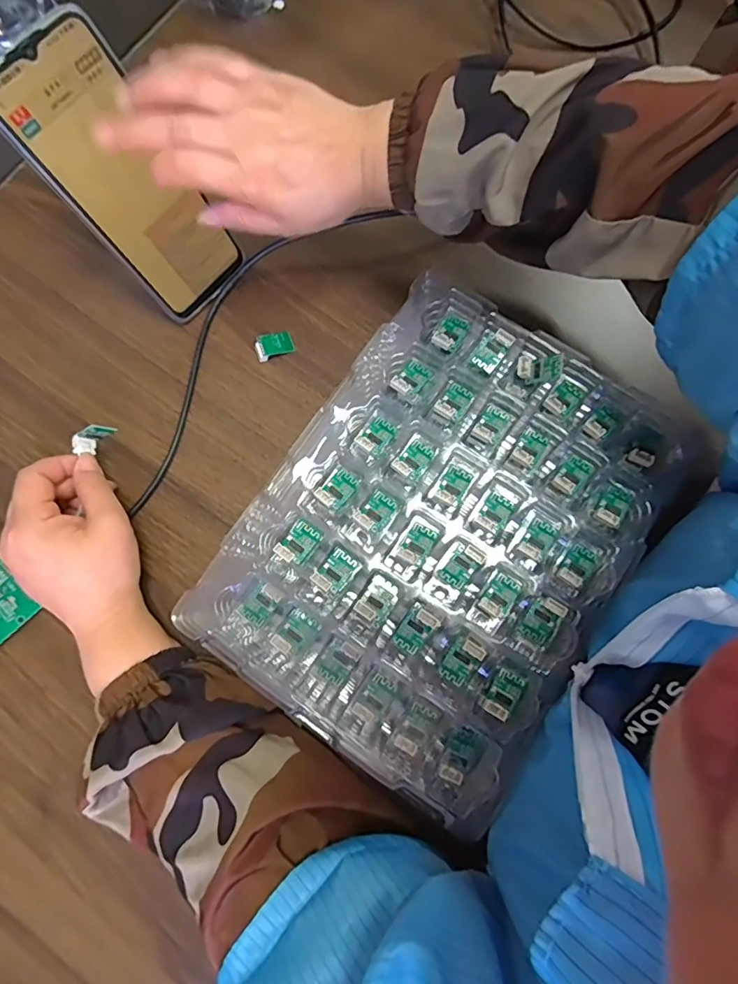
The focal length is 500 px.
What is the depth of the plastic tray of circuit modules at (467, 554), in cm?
32.2
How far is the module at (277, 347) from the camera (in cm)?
37.7
